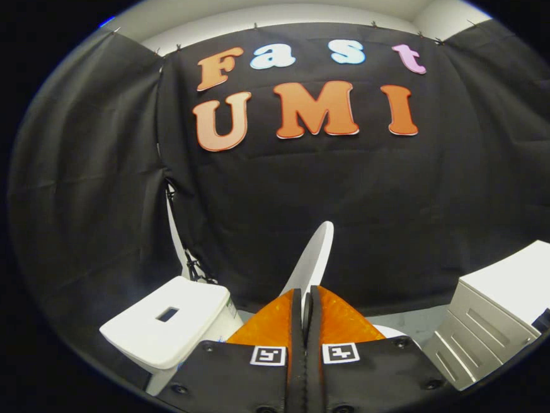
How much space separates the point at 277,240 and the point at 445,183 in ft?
3.060

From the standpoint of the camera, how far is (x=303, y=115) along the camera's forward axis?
2.825ft

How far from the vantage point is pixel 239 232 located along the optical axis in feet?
3.581

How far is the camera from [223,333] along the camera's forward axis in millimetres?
392

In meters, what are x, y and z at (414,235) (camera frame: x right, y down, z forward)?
(0.696, 0.170, 0.857)

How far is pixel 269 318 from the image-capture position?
0.099 meters

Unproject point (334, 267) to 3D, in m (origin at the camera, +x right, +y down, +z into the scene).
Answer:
(0.297, 0.363, 0.988)

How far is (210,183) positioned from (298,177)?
1.585 ft

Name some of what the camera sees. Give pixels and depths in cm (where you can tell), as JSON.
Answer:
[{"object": "white toilet tank", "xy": [167, 325], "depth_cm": 30.1}, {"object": "black cloth wall", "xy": [387, 212], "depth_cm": 86.8}, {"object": "white cabinet", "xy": [500, 318]}, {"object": "white toilet lid", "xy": [312, 258]}]

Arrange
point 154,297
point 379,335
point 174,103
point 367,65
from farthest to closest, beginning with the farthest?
point 174,103
point 367,65
point 154,297
point 379,335

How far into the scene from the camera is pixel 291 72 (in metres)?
0.835

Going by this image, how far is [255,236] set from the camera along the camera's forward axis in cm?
106.4

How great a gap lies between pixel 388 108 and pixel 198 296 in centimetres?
111.7

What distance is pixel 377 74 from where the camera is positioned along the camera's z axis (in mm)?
743

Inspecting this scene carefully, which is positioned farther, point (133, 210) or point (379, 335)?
point (133, 210)

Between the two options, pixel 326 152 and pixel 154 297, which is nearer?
pixel 154 297

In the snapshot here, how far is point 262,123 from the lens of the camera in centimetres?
91.5

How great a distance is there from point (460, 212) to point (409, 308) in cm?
76.1
